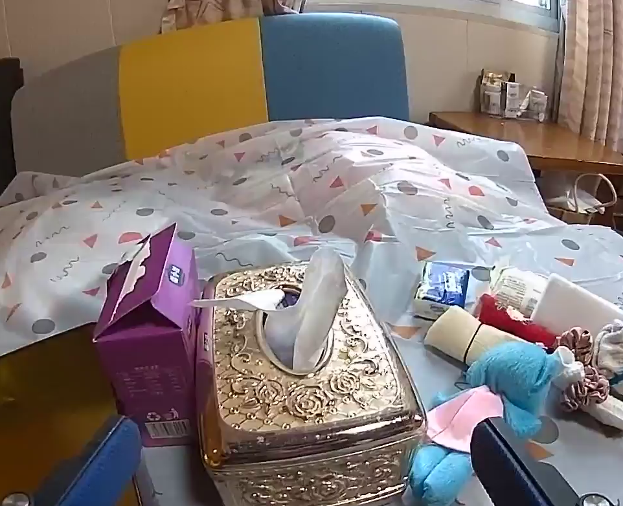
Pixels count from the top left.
Question: Along the viewing direction, how far away is the spot at pixel x=143, y=36 in m?
Answer: 1.050 metres

Question: Which is closer to where the photo was taken from, the spot at pixel x=193, y=76 or the spot at pixel x=233, y=424?
Answer: the spot at pixel x=233, y=424

Question: How far away does the spot at pixel x=339, y=188 sit from the point where this was shot in m?
Answer: 0.631 metres

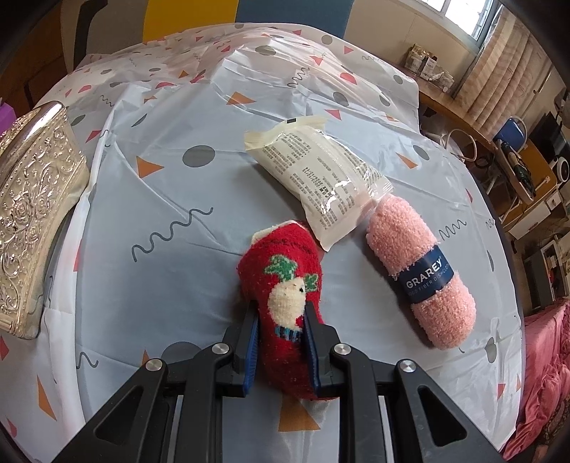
Question: Along the viewing direction, how far away is the spot at pixel x=221, y=182 in m?
Answer: 0.170 metres

Question: Which is closer to where the photo was taken from, the spot at pixel x=138, y=319 or the spot at pixel x=283, y=87?
Answer: the spot at pixel x=138, y=319

Question: How far away does the spot at pixel x=115, y=166 sit from the point where this was shot in m?
Answer: 0.156 metres

